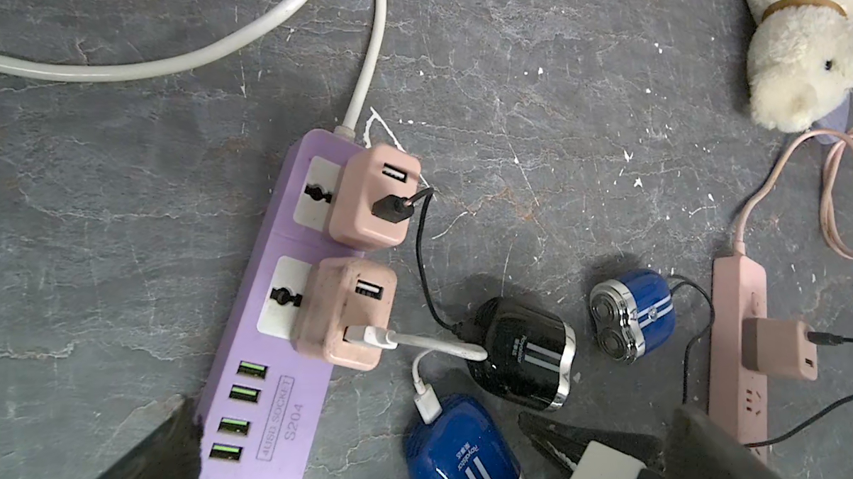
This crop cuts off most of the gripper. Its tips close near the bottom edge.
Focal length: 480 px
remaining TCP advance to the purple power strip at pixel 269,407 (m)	0.08
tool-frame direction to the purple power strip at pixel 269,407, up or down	down
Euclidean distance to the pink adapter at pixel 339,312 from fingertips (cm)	10
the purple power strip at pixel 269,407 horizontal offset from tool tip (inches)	left: 3
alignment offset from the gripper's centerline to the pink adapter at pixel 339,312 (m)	left: 0.04 and down: 0.04
